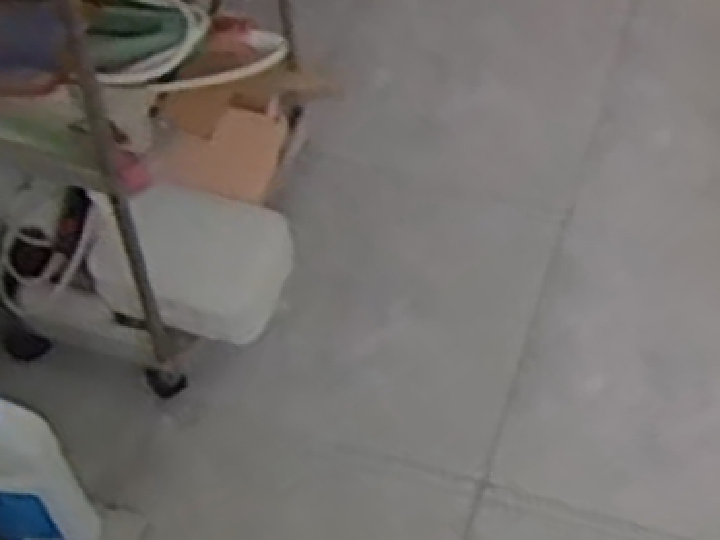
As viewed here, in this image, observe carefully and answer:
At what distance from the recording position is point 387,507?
1.146 metres

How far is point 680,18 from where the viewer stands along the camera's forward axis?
52.45 inches

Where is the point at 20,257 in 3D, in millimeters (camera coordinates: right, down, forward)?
(-279, -10, 1142)

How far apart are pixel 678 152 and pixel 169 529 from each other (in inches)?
22.26

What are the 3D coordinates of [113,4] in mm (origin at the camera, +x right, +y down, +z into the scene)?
(-163, -175, 912)

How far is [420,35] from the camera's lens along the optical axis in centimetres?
133.2

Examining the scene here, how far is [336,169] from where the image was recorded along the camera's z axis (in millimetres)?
1259

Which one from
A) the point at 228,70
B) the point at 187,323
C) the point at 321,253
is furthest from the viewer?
the point at 321,253

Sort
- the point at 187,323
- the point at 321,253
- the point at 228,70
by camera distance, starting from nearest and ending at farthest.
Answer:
the point at 228,70, the point at 187,323, the point at 321,253

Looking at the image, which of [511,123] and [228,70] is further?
[511,123]

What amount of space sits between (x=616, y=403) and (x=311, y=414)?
0.256 metres

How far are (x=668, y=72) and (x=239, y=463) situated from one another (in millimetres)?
545

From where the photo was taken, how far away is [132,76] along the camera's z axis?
2.886 feet

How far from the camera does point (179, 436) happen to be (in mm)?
1130

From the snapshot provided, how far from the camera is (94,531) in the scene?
103.9 centimetres

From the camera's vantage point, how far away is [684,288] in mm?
1201

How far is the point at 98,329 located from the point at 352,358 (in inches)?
8.49

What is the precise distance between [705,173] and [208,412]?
497mm

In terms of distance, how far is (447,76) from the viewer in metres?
1.319

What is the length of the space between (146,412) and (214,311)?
104mm

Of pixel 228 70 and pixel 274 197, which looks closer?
pixel 228 70

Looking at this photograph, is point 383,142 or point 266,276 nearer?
point 266,276

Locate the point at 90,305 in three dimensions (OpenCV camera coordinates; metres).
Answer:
(-0.219, 0.029, 1.129)
